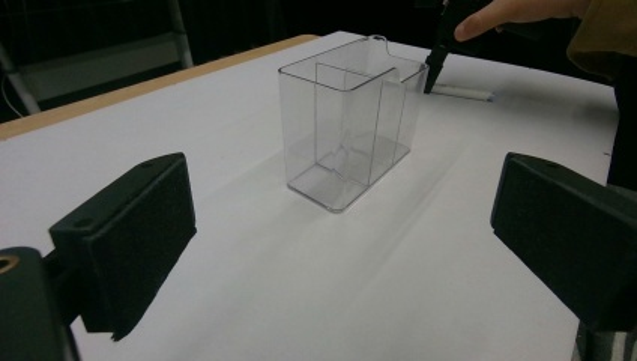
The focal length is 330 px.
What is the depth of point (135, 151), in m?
0.330
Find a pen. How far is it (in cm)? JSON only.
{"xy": [466, 92], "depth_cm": 43.1}
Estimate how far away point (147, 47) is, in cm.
169.4
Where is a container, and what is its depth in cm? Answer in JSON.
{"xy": [349, 128], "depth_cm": 21.5}
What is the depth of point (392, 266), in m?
0.216
